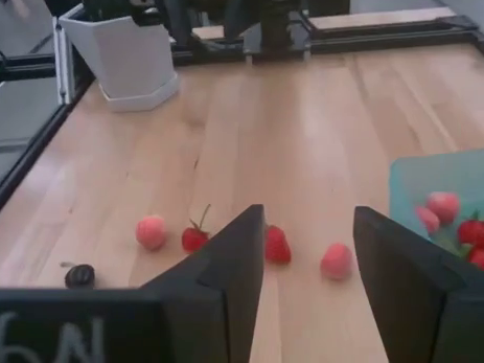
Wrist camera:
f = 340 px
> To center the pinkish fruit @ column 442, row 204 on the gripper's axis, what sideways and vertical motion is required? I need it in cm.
15.0cm to the right, then 8.8cm down
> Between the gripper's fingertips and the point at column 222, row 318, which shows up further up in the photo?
the gripper's fingertips
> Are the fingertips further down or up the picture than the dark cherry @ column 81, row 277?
up
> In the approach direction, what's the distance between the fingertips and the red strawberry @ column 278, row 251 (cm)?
17.3cm
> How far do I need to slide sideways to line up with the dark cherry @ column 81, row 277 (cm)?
19.0cm to the left
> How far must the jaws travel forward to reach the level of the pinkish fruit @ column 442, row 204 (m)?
0.201m
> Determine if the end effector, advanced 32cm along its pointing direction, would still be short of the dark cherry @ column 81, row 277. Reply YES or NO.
NO
